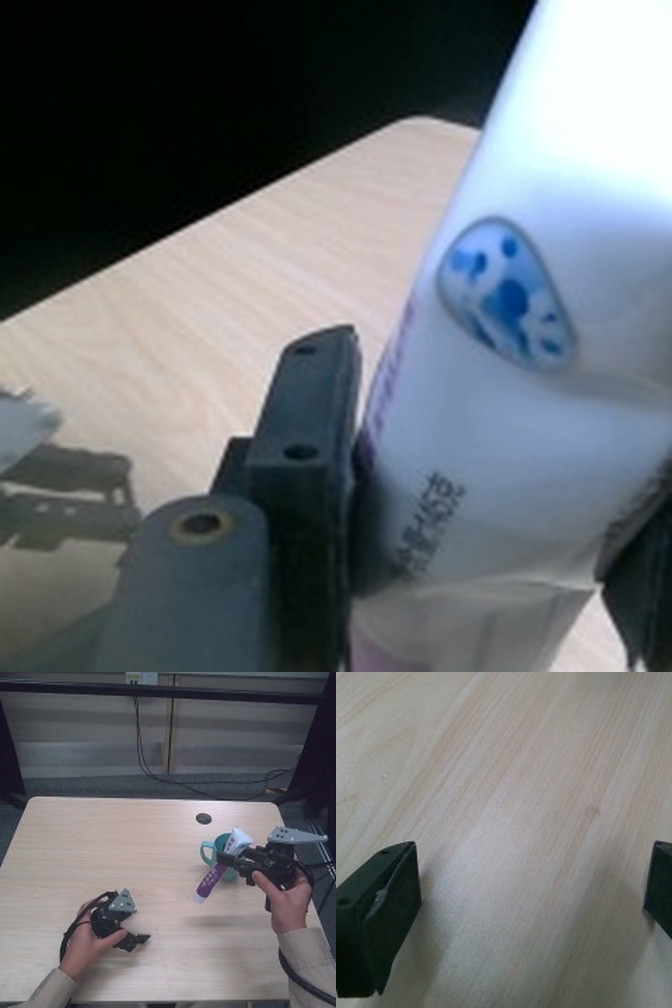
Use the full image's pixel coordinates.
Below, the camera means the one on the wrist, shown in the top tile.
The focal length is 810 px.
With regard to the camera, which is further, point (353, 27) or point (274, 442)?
point (353, 27)

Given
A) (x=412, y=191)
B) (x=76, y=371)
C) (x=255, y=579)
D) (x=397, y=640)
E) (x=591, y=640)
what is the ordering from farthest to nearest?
(x=412, y=191), (x=76, y=371), (x=591, y=640), (x=397, y=640), (x=255, y=579)

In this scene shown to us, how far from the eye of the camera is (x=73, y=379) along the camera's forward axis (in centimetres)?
53.2

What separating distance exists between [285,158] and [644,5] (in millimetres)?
1260

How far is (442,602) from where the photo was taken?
84 mm

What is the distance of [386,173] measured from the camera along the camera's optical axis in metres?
0.663

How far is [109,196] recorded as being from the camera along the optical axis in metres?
1.125

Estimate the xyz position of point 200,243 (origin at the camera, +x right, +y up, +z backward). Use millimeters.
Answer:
(-106, 72, -645)

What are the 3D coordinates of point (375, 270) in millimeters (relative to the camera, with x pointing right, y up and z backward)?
(27, 44, -543)

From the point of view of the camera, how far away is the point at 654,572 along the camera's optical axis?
79 millimetres

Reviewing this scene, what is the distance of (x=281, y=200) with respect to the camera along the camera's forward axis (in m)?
0.676

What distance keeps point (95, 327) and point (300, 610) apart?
52.6 centimetres

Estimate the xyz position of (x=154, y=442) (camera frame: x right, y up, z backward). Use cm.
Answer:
(-9.8, -5.8, -45.1)

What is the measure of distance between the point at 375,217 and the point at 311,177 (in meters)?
0.117

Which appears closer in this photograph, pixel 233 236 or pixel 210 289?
pixel 210 289

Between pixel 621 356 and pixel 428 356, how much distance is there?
0.018 meters

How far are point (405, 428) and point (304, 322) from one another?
0.434 meters

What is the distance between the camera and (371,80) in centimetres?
134.5

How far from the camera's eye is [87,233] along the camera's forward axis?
112.0cm

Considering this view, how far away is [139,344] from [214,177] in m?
0.719

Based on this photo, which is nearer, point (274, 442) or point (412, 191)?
point (274, 442)

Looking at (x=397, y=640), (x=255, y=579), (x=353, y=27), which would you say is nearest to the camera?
(x=255, y=579)

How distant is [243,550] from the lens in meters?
0.068
